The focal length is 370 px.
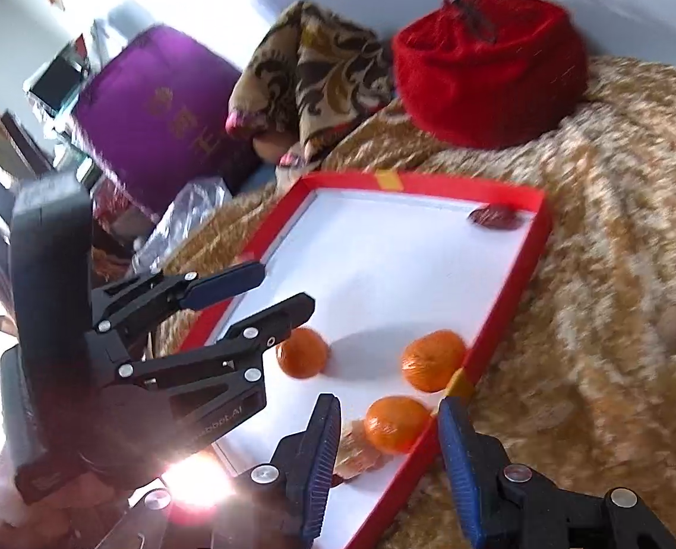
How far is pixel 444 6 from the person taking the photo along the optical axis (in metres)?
0.226

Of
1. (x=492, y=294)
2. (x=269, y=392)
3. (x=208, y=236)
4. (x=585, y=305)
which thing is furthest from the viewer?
(x=208, y=236)

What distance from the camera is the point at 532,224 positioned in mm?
175

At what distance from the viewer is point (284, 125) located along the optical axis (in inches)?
17.20

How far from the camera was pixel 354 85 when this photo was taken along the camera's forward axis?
0.410 m

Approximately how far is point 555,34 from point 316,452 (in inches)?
11.52

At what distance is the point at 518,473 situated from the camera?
66 mm

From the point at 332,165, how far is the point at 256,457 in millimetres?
295

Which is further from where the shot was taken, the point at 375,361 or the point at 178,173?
the point at 178,173

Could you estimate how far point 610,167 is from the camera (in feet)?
0.579

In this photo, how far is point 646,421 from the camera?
10.3 centimetres

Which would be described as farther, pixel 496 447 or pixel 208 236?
pixel 208 236

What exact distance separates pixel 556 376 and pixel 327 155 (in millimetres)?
327

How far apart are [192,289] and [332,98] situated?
0.993ft

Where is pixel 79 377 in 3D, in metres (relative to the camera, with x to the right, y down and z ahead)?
(-0.102, 0.036, 0.111)

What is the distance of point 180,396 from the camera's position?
12.5cm

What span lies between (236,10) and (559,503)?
0.786 meters

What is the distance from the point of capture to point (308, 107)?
375 millimetres

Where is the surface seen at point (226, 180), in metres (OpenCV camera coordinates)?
(-0.182, -0.153, 0.557)

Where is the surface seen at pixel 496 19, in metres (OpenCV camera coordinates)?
(0.110, -0.198, 0.207)

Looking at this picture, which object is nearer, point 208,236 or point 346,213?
point 346,213

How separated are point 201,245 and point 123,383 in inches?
13.58

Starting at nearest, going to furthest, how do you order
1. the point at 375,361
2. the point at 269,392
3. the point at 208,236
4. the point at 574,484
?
the point at 574,484
the point at 375,361
the point at 269,392
the point at 208,236
